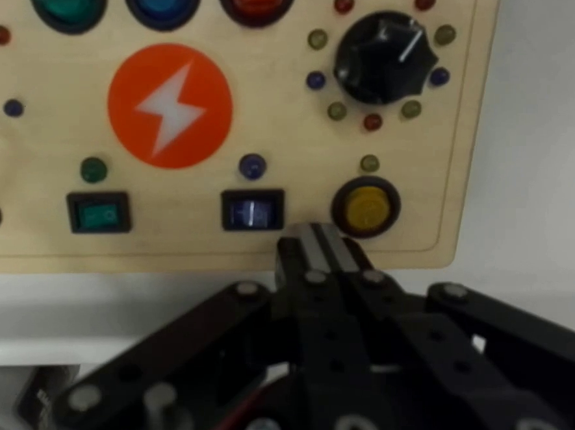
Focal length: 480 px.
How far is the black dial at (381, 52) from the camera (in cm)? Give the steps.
Physical size ≈ 2.4 cm
Endpoints: (369, 15), (397, 99)
Size in the image = √((397 - 369)² + (99 - 15)²) = 89 px
Distance from the camera = focal length × physical size / size in the image = 480 × 2.4 / 89 = 12.9 cm
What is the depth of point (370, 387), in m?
0.082
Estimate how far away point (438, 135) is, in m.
0.147
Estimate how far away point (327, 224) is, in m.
0.162
